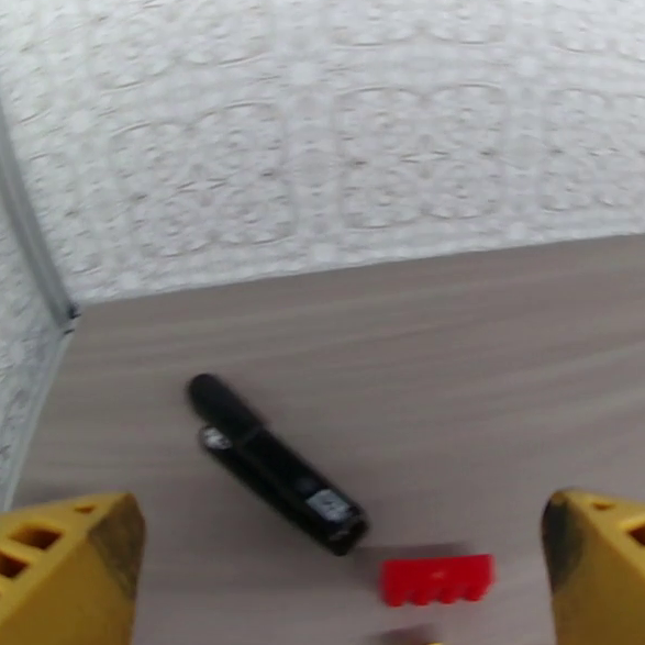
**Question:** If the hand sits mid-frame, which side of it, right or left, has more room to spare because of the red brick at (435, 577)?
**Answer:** left

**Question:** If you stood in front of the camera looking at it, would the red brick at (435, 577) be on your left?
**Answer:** yes

